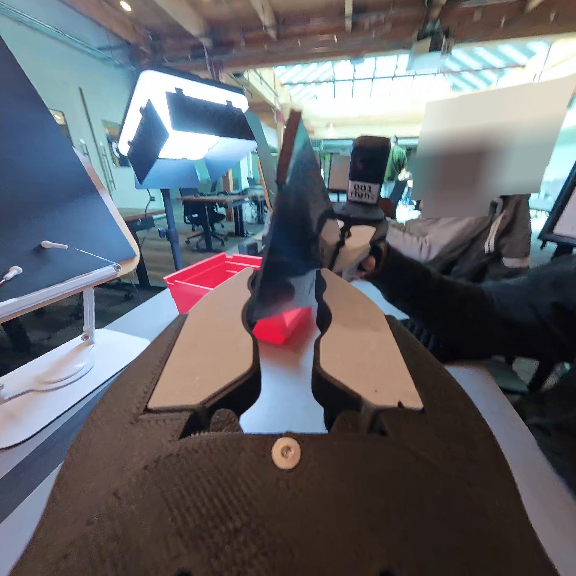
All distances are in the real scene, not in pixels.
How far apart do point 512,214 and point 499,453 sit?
117.1 cm

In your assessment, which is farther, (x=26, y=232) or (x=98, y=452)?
(x=26, y=232)

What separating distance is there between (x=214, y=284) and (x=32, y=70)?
5.390m

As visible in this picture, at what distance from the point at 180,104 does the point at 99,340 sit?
1.536 feet

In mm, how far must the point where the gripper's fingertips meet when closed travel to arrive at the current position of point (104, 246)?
419

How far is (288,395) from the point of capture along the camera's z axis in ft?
1.206

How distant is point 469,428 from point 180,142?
70.8 cm

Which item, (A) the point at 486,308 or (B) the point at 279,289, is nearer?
(B) the point at 279,289

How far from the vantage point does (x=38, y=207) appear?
347 millimetres

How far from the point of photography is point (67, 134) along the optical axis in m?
3.976

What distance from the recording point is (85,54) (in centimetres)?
403.6

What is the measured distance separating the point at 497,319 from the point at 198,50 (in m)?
6.324

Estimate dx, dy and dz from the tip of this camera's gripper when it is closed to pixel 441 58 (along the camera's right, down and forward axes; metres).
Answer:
(2.255, -3.367, 3.414)

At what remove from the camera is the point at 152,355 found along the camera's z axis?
0.248 feet

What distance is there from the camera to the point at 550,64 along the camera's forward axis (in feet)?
13.036

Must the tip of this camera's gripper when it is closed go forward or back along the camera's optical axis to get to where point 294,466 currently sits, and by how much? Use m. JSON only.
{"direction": "back", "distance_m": 0.095}

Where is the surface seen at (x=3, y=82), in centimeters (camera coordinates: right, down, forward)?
(-41.1, -29.7, 35.0)

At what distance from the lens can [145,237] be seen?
4.394 m

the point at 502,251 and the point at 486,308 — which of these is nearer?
the point at 486,308

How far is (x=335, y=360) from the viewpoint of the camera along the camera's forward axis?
75mm

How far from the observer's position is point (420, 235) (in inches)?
43.08

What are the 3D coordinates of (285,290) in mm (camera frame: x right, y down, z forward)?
(-1, 2, 132)

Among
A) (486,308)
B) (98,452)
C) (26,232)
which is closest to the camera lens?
(98,452)

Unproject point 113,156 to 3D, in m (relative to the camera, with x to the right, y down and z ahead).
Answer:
(-3.435, -2.586, 4.750)

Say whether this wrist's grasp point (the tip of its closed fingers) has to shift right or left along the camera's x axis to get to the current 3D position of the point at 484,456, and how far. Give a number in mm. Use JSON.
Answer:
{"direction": "right", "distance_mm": 44}

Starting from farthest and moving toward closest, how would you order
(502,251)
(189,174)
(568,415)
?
1. (502,251)
2. (189,174)
3. (568,415)

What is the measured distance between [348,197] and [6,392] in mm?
583
